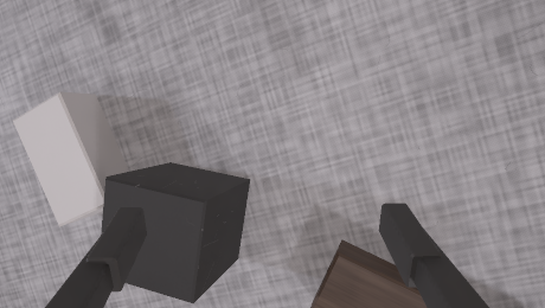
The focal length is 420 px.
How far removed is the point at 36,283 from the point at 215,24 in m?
0.161

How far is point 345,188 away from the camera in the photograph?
166 millimetres

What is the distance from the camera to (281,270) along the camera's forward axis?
17.6 centimetres

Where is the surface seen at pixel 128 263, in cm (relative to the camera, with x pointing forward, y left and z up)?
(9.4, 3.3, -2.5)

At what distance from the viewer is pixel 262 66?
170 mm

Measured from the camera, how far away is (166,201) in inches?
5.28

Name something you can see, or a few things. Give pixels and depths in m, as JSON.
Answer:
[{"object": "block", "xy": [181, 225], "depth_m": 0.134}]

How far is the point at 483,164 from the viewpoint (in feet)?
0.501

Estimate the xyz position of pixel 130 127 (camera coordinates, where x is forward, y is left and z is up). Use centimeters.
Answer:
(18.8, 6.4, 1.2)

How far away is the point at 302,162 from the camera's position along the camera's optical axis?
0.556 ft

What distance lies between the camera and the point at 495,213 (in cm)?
15.3

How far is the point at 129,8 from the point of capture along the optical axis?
183 mm
